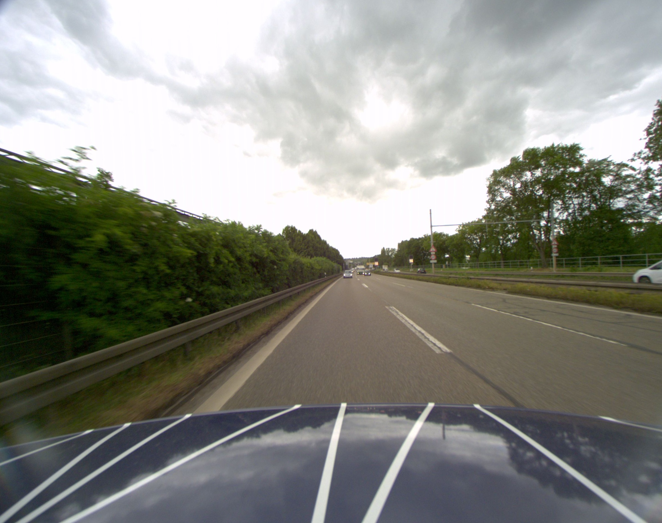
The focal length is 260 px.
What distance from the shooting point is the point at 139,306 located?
4.20 metres

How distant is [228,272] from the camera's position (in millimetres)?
6662

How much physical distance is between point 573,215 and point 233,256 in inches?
1703

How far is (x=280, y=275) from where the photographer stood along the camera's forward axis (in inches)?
434

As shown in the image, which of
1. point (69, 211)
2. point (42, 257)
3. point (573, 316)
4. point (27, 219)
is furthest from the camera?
point (573, 316)

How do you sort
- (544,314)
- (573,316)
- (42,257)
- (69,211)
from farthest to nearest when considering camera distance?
(544,314) > (573,316) > (69,211) > (42,257)

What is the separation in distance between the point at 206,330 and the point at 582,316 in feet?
33.1

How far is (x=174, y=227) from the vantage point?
17.8 feet

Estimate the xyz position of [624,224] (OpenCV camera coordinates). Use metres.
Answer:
(32.20, -4.02, 26.82)

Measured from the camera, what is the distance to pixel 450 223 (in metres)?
29.0

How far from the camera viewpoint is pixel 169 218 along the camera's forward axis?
5.10 m

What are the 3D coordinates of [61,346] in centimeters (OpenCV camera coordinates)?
(-322, 103, 324)

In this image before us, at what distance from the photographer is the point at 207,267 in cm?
592

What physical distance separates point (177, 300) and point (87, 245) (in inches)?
63.2

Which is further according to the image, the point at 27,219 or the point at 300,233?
the point at 300,233

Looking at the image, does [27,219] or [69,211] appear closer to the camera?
[27,219]

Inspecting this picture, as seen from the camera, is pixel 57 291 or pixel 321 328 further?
pixel 321 328

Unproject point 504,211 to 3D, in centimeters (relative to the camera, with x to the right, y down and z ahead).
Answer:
(2577, -728, 3735)

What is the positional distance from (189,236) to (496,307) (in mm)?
10179

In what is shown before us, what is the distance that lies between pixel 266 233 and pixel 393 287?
1206 centimetres

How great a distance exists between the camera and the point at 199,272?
6.10 m

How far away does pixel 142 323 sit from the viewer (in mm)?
4146

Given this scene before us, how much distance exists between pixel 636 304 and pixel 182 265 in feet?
40.8
